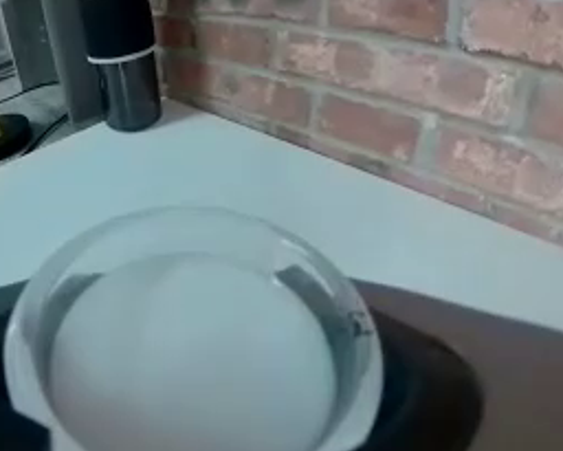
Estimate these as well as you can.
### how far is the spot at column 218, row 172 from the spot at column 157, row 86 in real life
15.7 cm

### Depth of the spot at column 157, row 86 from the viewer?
38.3 cm

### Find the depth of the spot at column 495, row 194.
29.8 cm

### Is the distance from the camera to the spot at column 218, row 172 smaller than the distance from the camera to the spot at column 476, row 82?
no

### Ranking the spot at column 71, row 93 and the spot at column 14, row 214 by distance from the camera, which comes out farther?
the spot at column 71, row 93

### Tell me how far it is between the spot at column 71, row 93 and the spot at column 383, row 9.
44.6 cm

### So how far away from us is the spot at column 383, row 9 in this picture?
24.7 cm

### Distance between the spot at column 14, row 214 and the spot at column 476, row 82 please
43.6 cm

